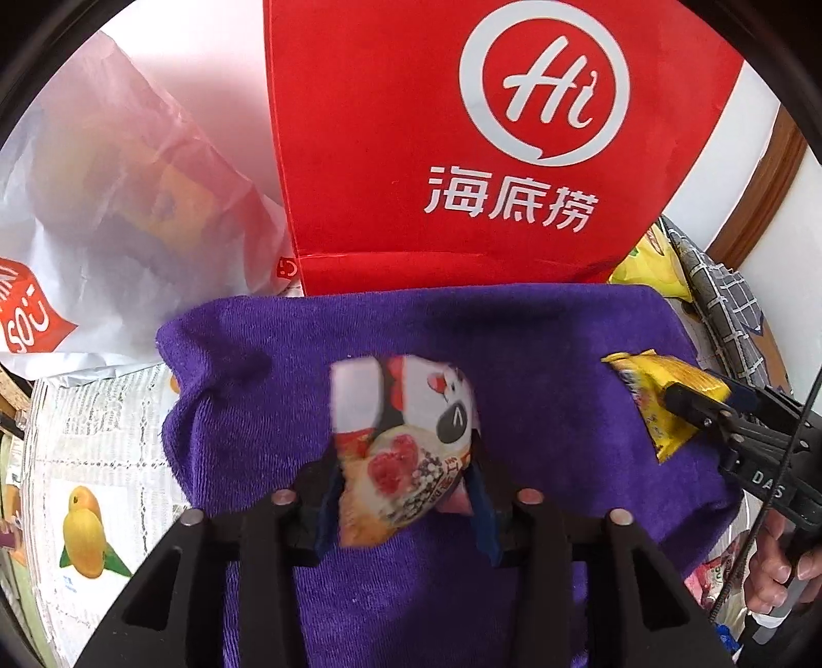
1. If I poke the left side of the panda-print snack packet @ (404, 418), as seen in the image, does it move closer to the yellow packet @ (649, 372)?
yes
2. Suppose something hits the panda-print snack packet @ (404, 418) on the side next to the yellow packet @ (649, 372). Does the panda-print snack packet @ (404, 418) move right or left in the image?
left
